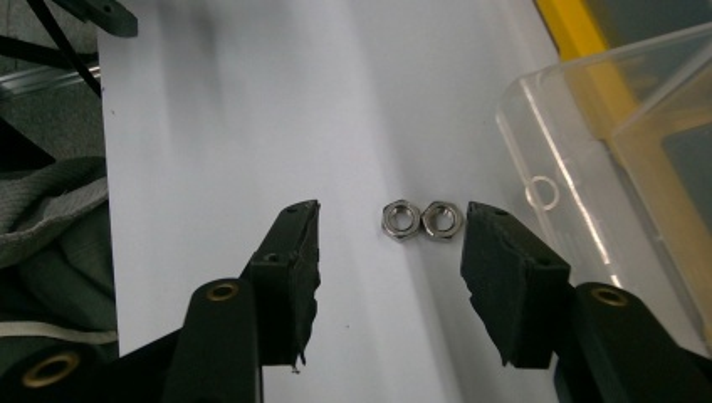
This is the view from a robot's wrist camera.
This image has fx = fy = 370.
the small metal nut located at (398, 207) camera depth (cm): 21.5
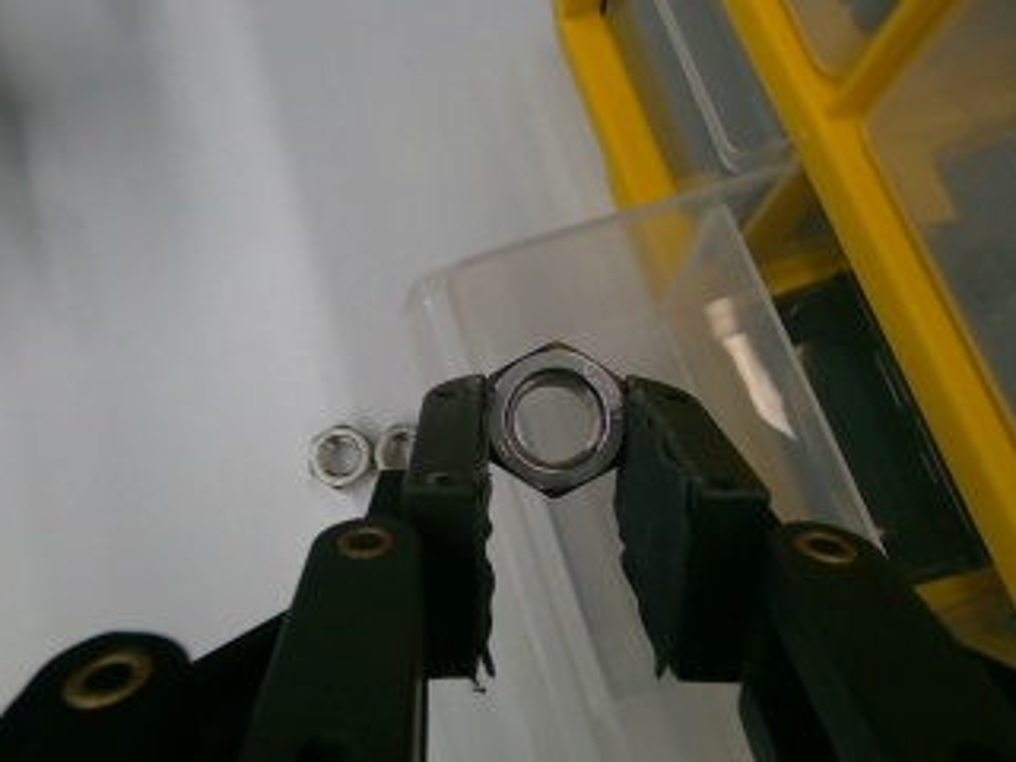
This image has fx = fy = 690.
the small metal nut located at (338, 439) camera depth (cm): 25.0
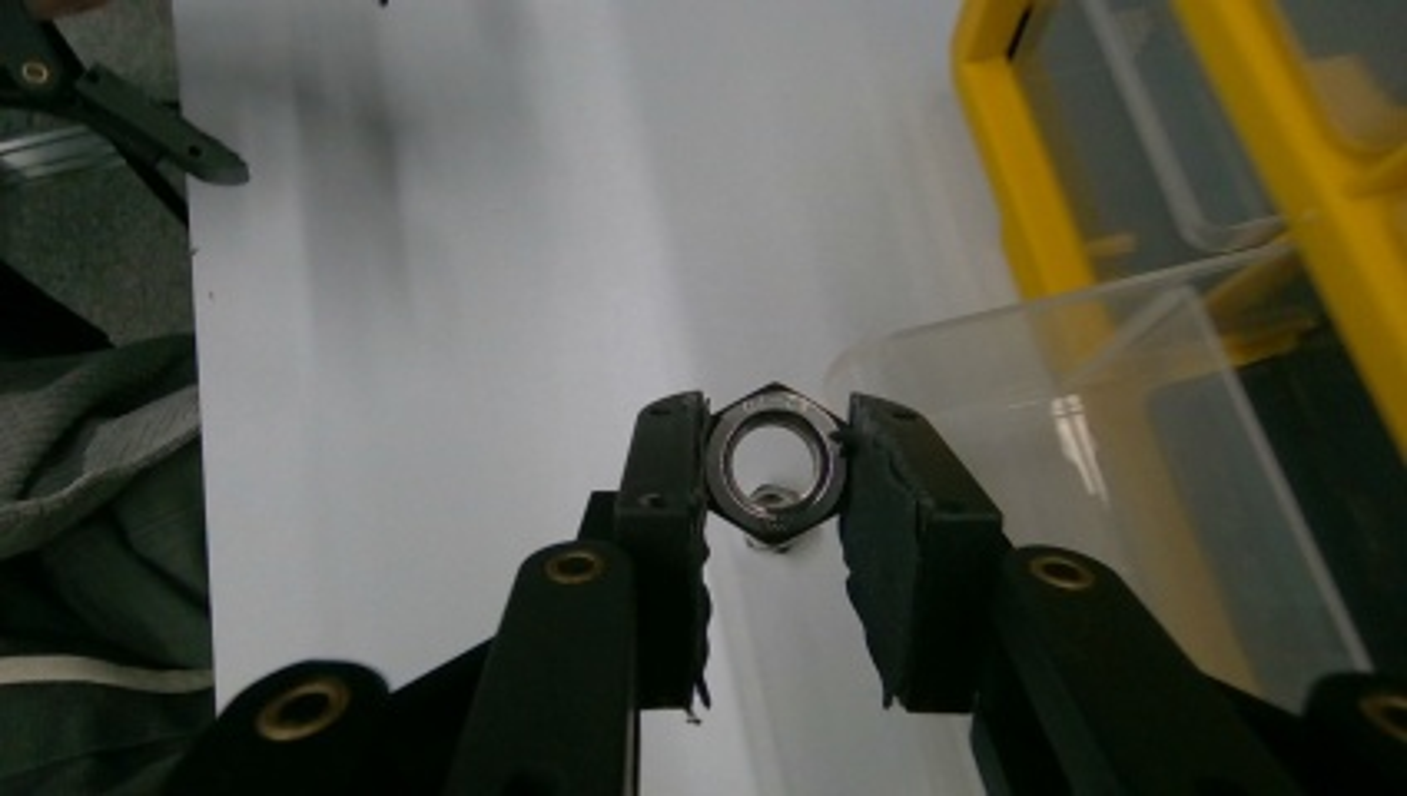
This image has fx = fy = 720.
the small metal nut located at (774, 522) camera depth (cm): 9.3
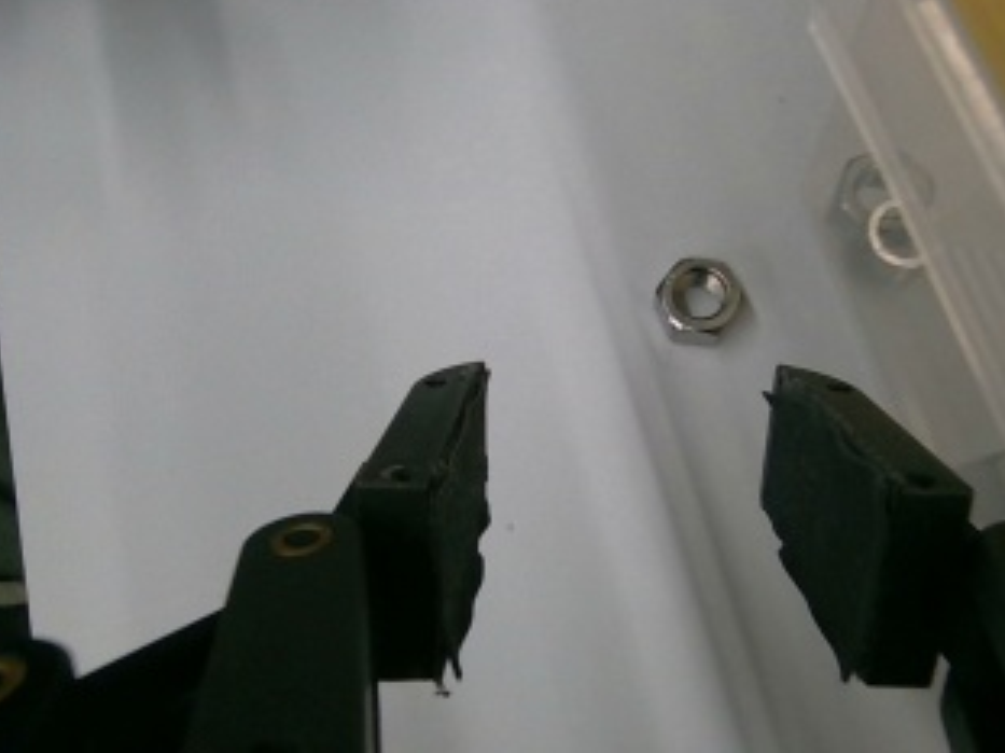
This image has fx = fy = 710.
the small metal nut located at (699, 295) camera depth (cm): 19.7
